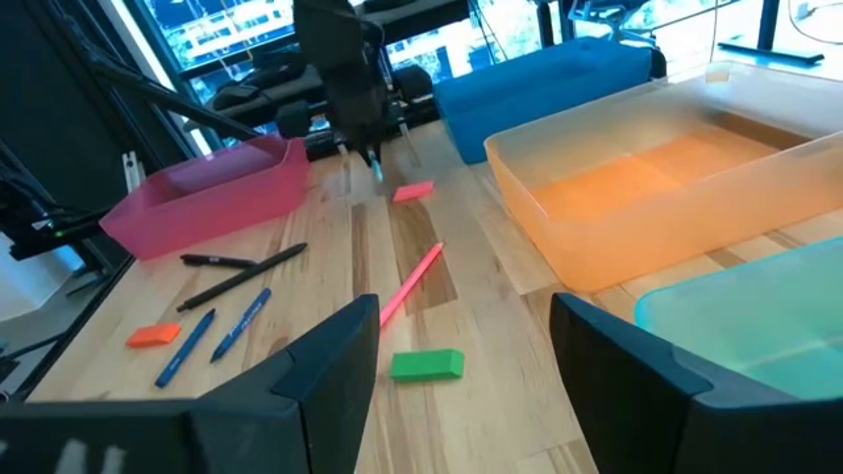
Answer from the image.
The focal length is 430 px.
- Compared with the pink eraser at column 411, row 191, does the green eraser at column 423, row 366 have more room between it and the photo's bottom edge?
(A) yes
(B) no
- (B) no
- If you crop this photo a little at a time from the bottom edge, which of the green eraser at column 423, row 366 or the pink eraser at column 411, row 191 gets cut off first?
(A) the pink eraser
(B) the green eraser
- (B) the green eraser
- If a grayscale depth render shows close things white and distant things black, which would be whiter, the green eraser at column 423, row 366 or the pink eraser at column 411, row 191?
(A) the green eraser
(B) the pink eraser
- (A) the green eraser
